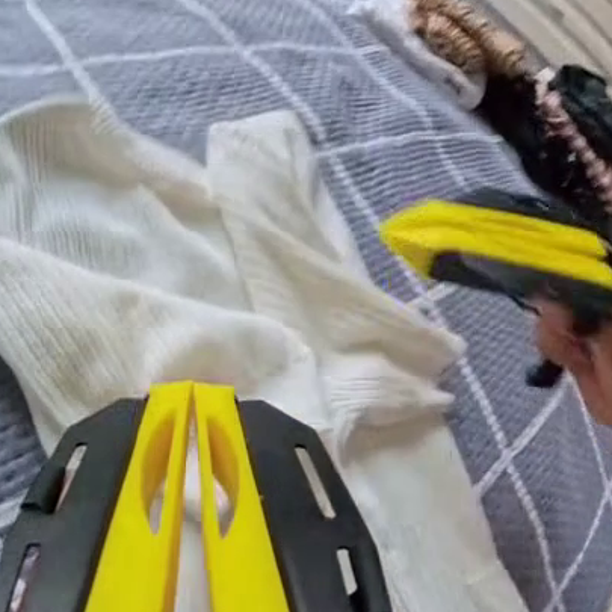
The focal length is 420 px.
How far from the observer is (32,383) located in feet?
0.519

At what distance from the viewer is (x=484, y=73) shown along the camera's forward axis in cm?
60.2

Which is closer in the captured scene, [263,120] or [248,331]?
[248,331]

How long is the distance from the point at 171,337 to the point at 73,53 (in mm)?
282

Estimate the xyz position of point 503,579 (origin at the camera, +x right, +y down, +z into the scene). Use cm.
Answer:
(15.2, 17.8, 24.7)

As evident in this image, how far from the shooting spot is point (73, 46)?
298 mm

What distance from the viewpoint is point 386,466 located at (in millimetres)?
244

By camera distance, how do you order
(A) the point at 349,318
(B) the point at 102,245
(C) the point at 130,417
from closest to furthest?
(C) the point at 130,417
(B) the point at 102,245
(A) the point at 349,318

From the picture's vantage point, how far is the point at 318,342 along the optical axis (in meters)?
0.244

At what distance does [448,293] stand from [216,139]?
22.4cm

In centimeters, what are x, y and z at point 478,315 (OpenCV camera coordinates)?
(15.6, 0.4, 37.8)

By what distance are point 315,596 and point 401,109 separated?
0.496 metres

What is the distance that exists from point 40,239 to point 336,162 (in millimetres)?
256

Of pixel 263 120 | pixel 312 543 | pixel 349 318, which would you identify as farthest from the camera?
pixel 263 120

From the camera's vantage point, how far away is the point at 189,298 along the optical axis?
226mm

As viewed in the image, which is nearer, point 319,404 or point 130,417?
point 130,417

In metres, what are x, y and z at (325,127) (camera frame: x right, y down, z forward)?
(0.024, -0.163, 0.383)

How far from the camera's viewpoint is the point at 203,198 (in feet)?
0.835

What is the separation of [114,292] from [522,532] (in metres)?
0.356

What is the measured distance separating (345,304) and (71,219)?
0.544ft

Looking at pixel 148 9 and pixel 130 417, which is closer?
pixel 130 417

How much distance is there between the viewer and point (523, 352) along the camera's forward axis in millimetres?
393

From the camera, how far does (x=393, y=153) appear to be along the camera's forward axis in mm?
417
